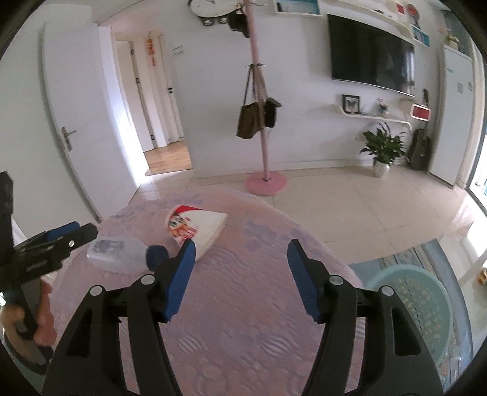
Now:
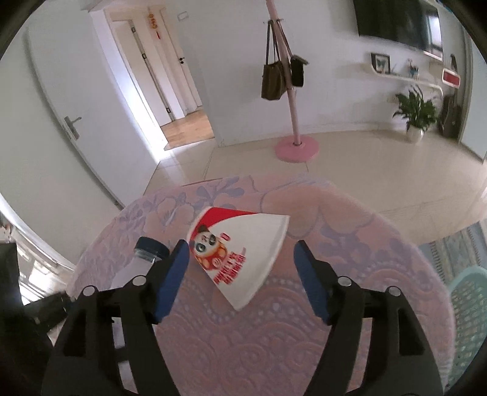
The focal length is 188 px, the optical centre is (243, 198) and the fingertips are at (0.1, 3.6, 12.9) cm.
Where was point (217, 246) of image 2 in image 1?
[183, 223]
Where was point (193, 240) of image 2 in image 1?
[170, 220]
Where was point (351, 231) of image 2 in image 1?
[264, 224]
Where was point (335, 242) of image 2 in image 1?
[253, 229]
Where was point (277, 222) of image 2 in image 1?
[219, 216]
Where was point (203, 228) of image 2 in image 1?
[176, 214]
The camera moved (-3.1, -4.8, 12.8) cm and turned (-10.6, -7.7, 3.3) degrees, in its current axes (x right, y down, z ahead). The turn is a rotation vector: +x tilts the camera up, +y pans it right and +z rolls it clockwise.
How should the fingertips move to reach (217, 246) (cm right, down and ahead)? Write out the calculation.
In image 1: (183, 223)
Lens distortion: small
Without the rotation = (183, 223) rotated by (10.6, 7.7, -3.3) degrees = (211, 190)
Parallax in y = 190 - 246 = -56 px
Pixels from centre = 190 - 198 = -8 px
Depth = (focal length · move down - pixels from centre · move ahead) / parallax = (188 · (-4.8) - (-8) · 12.8) / (-56) = (-902.4 - (-102.4)) / (-56) = -800 / (-56) = 14.3 cm
Right of the camera ≈ -2.0 cm
Down from the camera ≈ 3.8 cm
From the fingertips = (right, down, depth) - fingertips = (-2.0, 3.8, 14.3) - (0.1, 3.6, 12.9) = (-2.1, 0.2, 1.4) cm
Would the fingertips close on that exact spot? maybe
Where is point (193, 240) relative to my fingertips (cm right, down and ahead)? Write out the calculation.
In image 1: (170, 220)
Lens distortion: small
Without the rotation = (170, 220) rotated by (10.6, 7.7, -3.3) degrees = (199, 188)
Parallax in y = 188 - 240 = -52 px
Pixels from centre = 188 - 198 = -10 px
Depth = (focal length · move down - pixels from centre · move ahead) / parallax = (188 · (-4.8) - (-10) · 12.8) / (-52) = (-902.4 - (-128)) / (-52) = -774.4 / (-52) = 14.9 cm
Right of the camera ≈ -4.1 cm
Down from the camera ≈ 3.5 cm
From the fingertips = (right, down, depth) - fingertips = (-4.1, 3.5, 14.9) - (0.1, 3.6, 12.9) = (-4.2, -0.1, 2.0) cm
Would the fingertips close on that exact spot? no
